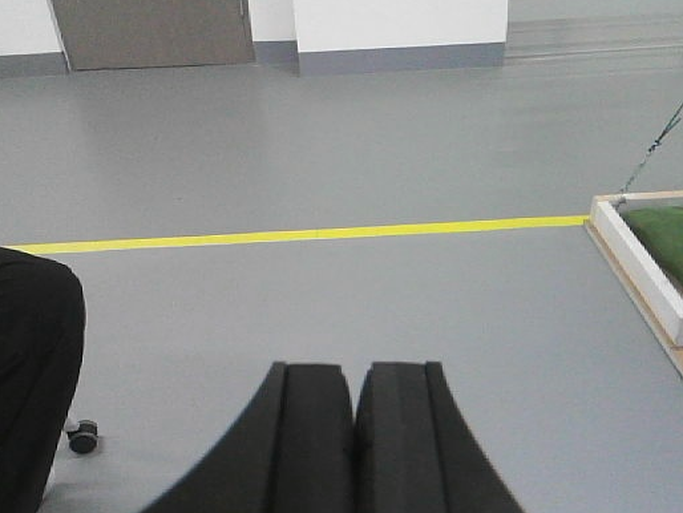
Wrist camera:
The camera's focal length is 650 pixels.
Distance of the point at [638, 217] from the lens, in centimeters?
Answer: about 170.5 cm
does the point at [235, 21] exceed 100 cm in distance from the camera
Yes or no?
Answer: yes
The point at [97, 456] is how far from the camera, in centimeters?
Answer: about 128.8 cm
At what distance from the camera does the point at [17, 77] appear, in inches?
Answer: about 133.4 in
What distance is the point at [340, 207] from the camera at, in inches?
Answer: about 80.2 in
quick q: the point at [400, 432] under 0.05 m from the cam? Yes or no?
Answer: no
